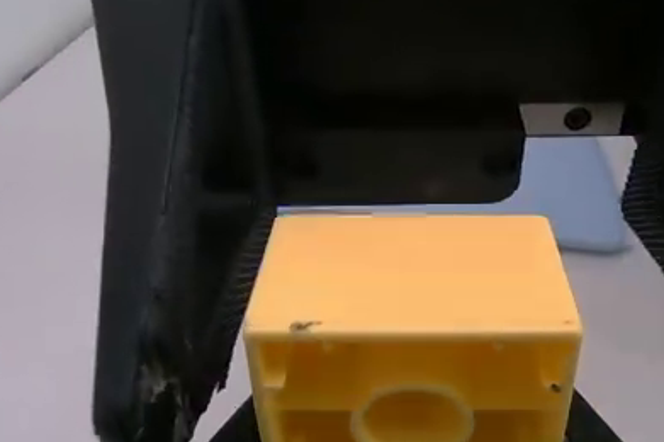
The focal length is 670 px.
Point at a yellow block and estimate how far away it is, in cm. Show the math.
Position in the image: (415, 318)
Opposite edges: (253, 392), (573, 392)
Size in pixels = 573 - 253 = 320 px
True size ≈ 3.1 cm
Distance from the camera = focal length * true size / size in pixels = 670 * 3.1 / 320 = 6.5 cm
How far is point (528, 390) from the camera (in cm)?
6.5
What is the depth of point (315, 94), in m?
0.126
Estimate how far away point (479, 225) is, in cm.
7.6
